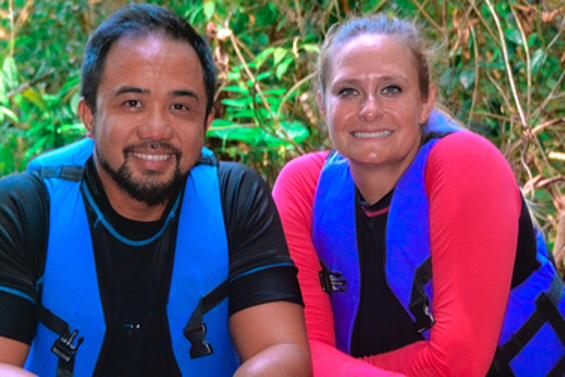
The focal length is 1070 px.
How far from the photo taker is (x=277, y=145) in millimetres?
3461

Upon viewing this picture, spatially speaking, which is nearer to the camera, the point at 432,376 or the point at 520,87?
the point at 432,376

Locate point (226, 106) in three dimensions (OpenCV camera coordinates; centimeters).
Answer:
(-19, -28, 369)

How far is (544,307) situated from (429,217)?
0.24 meters

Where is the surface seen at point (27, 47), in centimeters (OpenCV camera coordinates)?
(-127, -71, 534)

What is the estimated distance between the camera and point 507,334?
1.68m

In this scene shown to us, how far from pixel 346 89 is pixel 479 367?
51cm

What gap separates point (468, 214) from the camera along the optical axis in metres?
1.58

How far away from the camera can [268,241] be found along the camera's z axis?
5.36 feet

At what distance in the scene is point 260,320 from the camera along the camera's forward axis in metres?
1.59

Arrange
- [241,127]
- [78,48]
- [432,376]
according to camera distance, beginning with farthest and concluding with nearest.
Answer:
[78,48] > [241,127] > [432,376]

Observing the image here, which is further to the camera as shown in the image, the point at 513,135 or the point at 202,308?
the point at 513,135

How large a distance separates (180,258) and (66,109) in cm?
265

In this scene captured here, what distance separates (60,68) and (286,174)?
3517 mm

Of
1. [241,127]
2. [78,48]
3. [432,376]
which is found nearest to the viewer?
[432,376]

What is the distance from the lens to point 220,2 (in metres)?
3.93

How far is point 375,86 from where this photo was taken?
175 cm

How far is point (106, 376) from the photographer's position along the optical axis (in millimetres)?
1594

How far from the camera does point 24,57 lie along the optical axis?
5254 millimetres

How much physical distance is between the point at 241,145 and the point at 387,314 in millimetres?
2089

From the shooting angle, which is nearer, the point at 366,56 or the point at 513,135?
the point at 366,56

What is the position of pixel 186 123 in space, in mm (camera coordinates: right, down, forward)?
(-151, -102, 1669)

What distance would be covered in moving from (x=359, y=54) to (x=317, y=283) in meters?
0.39
